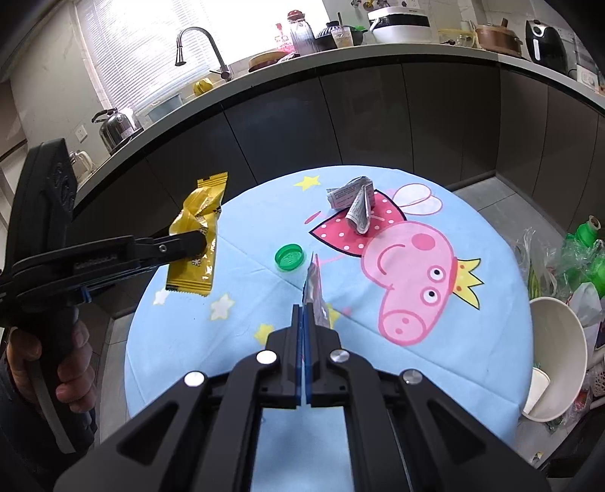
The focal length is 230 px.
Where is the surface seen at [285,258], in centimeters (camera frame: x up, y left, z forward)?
(-0.9, 2.3, 29.9)

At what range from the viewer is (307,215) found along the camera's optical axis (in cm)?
35.0

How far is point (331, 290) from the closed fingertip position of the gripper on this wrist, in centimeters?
12.3

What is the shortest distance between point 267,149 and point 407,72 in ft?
2.071

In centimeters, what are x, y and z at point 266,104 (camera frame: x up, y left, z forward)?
(49.0, 12.3, 65.6)

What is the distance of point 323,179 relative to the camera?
405 millimetres

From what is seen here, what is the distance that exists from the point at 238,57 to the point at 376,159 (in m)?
0.908

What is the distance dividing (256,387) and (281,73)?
2.661 feet

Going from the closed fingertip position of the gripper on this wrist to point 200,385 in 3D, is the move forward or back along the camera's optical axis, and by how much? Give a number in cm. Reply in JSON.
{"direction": "back", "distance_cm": 6.8}

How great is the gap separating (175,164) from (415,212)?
79.9cm

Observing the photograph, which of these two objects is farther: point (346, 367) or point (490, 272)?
point (490, 272)

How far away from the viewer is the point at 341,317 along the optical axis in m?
0.223

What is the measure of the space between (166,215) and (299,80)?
729mm

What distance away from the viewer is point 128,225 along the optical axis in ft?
2.654

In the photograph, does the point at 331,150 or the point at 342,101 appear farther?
the point at 331,150

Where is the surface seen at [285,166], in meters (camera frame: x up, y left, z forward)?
(0.320, 0.069, 0.827)

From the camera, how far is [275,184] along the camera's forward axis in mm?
445

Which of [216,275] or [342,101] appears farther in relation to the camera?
[342,101]

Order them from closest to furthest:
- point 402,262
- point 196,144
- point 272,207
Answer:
point 402,262, point 272,207, point 196,144

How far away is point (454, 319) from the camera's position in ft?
0.585

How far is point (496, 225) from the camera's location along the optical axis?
844 millimetres

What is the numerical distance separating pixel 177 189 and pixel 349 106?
0.716m

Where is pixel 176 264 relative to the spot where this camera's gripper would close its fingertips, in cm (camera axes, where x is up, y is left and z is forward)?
(2.7, 9.7, 2.8)

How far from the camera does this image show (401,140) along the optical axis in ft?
2.727

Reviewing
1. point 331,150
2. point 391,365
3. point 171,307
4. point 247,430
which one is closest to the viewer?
point 247,430

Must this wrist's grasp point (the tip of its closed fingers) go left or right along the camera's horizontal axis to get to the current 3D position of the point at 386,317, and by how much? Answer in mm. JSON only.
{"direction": "right", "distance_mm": 78}

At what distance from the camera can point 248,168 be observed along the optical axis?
802 mm
